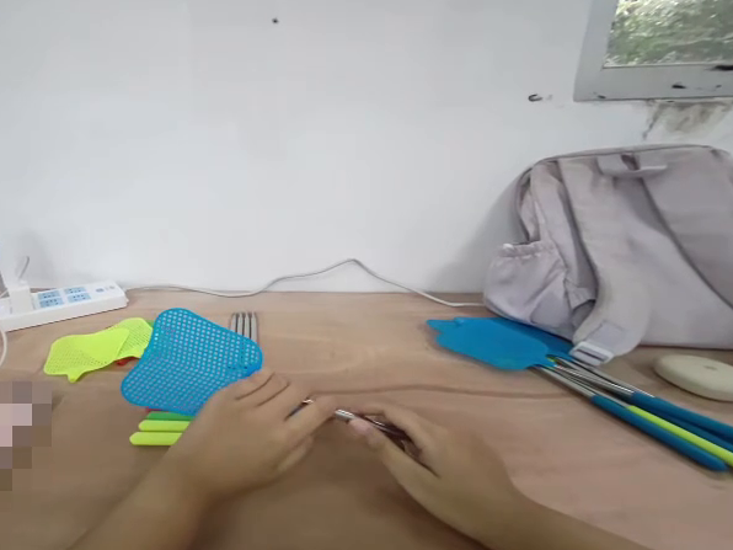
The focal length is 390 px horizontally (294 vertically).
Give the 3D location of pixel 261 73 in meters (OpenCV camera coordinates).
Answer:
(-0.148, -0.415, 0.551)

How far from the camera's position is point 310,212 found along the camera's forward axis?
690mm

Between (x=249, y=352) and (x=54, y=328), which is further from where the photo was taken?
(x=54, y=328)

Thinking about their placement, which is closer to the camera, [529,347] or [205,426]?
[205,426]

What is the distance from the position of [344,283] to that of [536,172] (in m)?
0.39

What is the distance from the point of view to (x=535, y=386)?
1.843 ft

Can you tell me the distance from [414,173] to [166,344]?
0.57 m

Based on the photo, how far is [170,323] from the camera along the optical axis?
305mm

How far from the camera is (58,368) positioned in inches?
16.31

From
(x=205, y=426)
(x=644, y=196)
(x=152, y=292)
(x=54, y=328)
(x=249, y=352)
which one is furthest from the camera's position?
(x=644, y=196)

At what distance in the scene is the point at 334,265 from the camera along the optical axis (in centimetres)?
74.9

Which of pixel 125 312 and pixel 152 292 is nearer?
pixel 125 312

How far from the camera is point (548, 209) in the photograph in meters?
0.72

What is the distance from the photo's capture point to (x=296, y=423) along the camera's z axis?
30.7cm

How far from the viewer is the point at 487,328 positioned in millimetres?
681

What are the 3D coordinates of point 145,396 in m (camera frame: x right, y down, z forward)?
(-0.172, 0.132, 0.300)

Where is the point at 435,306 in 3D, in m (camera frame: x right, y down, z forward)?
(0.103, 0.064, 0.766)

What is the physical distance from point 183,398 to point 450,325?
450 millimetres

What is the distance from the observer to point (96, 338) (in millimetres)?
483

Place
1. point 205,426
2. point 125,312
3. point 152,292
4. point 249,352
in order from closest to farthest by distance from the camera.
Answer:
point 205,426, point 249,352, point 125,312, point 152,292

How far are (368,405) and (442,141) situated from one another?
1.855 feet

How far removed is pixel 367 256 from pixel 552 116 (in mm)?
415

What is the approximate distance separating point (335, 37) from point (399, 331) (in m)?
0.60
